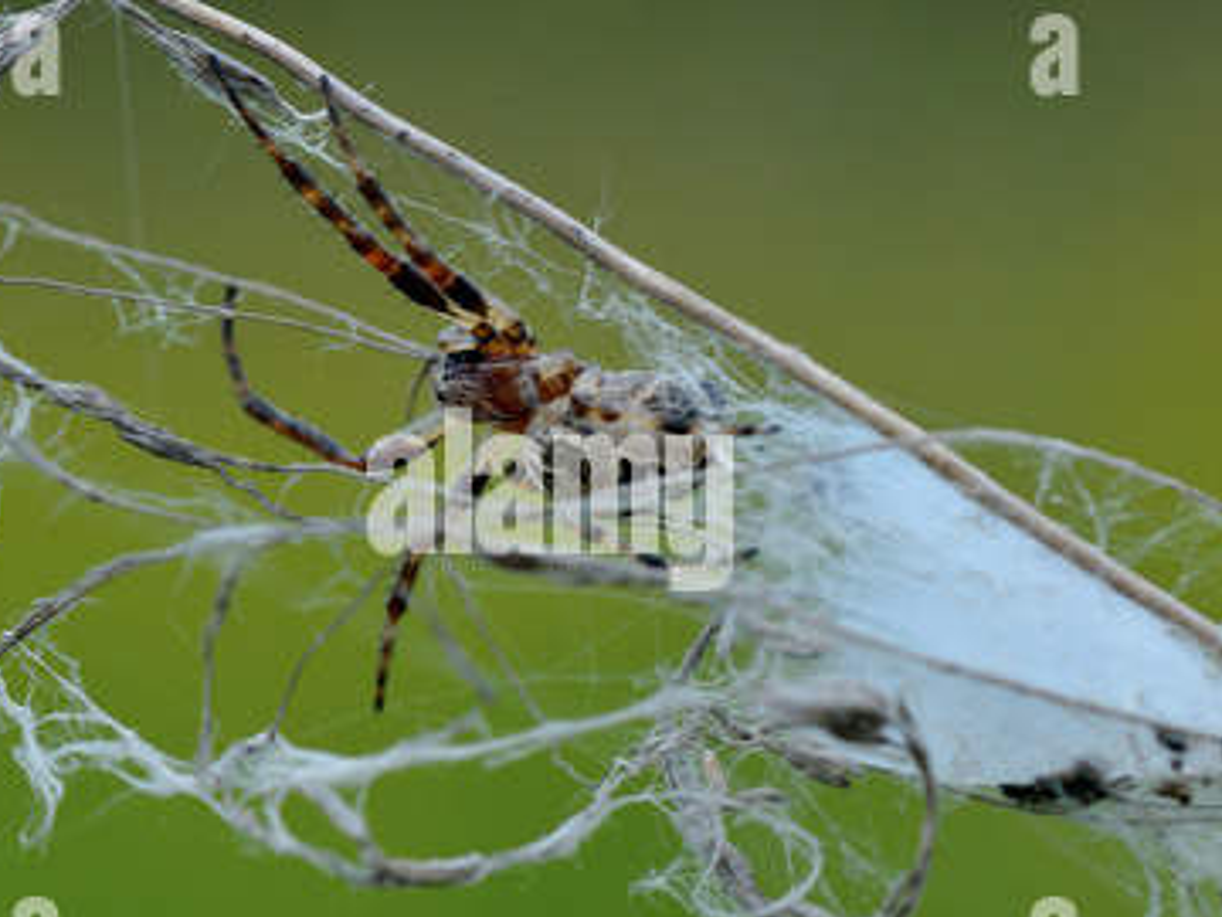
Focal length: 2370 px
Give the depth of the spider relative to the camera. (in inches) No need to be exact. 4
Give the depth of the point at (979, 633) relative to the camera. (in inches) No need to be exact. 3
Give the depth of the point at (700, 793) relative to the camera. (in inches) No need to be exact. 3
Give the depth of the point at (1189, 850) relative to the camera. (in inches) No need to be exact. 3
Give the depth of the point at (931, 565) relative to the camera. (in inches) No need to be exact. 3
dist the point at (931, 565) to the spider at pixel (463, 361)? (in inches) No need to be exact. 1
